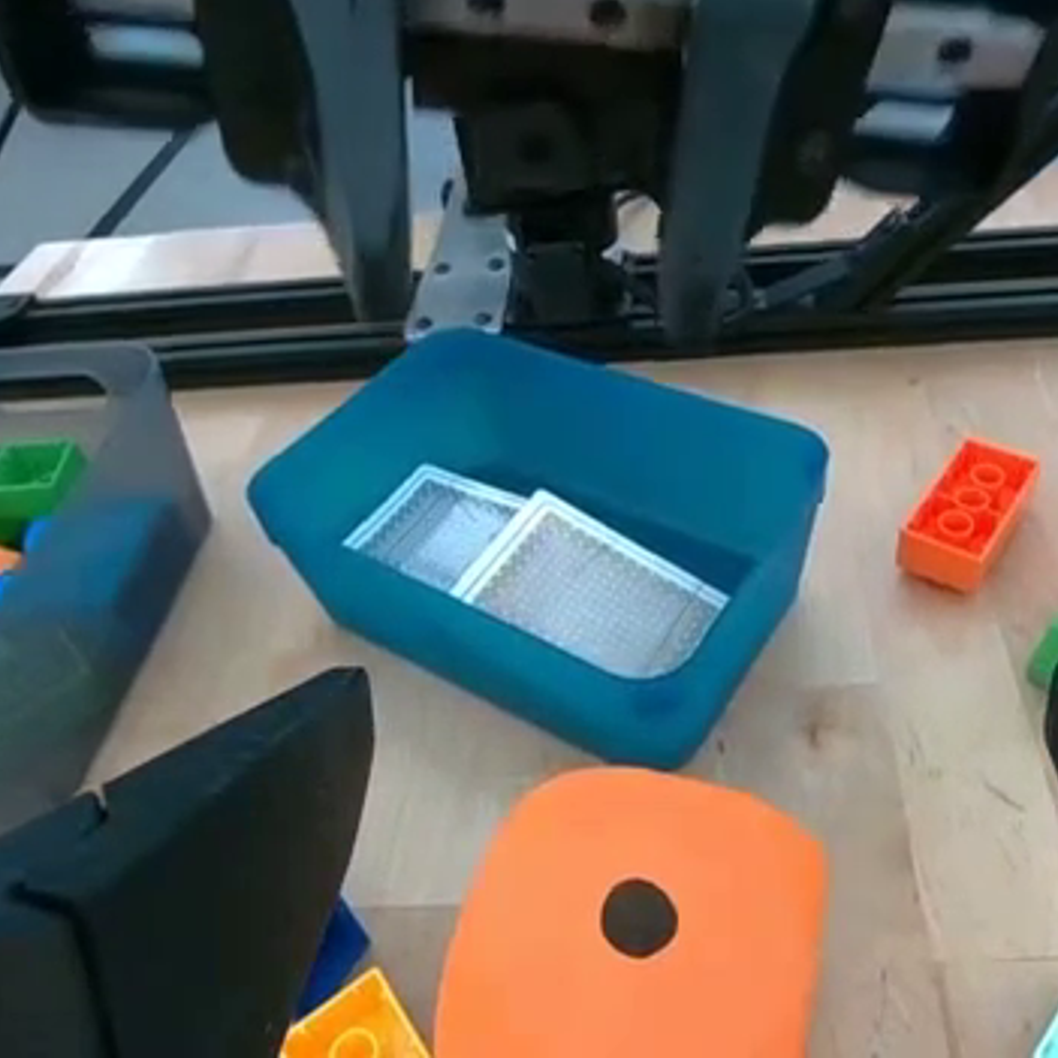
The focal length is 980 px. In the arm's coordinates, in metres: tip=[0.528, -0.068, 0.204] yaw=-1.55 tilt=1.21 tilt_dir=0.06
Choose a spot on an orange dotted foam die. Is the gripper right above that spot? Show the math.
Orange dotted foam die: at (637, 941)
Spot straight below the gripper: below the image
Error right in the image: about -0.015 m
Error up in the image: about 0.031 m
Image right, in the arm's axes = (cos(yaw), sin(yaw)) = (cos(-1.55), sin(-1.55)) = (0.021, -1.000)
Image up, in the arm's axes = (-sin(yaw), cos(yaw)) = (1.000, 0.021)
Move = error right * image right + error up * image up = -0.015 * (0.021, -1.000) + 0.031 * (1.000, 0.021) = (0.031, 0.016) m
Goal = tip + move = (0.528, -0.068) + (0.031, 0.016) = (0.559, -0.052) m
Length of the move = sqrt(0.031^2 + 0.016^2) = 0.035 m
Lined up (within 0.02 m)? 0.035 >= 0.02, so no
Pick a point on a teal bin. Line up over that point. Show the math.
Teal bin: at (682, 468)
Spot straight below the gripper: below the image
Error right in the image: about 0.003 m
Error up in the image: about 0.239 m
Image right, in the arm's axes = (cos(yaw), sin(yaw)) = (cos(-1.55), sin(-1.55)) = (0.021, -1.000)
Image up, in the arm's axes = (-sin(yaw), cos(yaw)) = (1.000, 0.021)
Move = error right * image right + error up * image up = 0.003 * (0.021, -1.000) + 0.239 * (1.000, 0.021) = (0.239, 0.002) m
Goal = tip + move = (0.528, -0.068) + (0.239, 0.002) = (0.767, -0.066) m
Length of the move = sqrt(0.239^2 + 0.002^2) = 0.239 m
Already lined up (within 0.02 m)? 0.239 >= 0.02, so no
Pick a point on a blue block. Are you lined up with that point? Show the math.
Blue block: at (354, 941)
Spot straight below the gripper: below the image
Error right in the image: about -0.106 m
Error up in the image: about 0.069 m
Image right, in the arm's axes = (cos(yaw), sin(yaw)) = (cos(-1.55), sin(-1.55)) = (0.021, -1.000)
Image up, in the arm's axes = (-sin(yaw), cos(yaw)) = (1.000, 0.021)
Move = error right * image right + error up * image up = -0.106 * (0.021, -1.000) + 0.069 * (1.000, 0.021) = (0.067, 0.107) m
Goal = tip + move = (0.528, -0.068) + (0.067, 0.107) = (0.595, 0.039) m
Length of the move = sqrt(0.067^2 + 0.107^2) = 0.126 m
Lined up (within 0.02 m)? 0.126 >= 0.02, so no
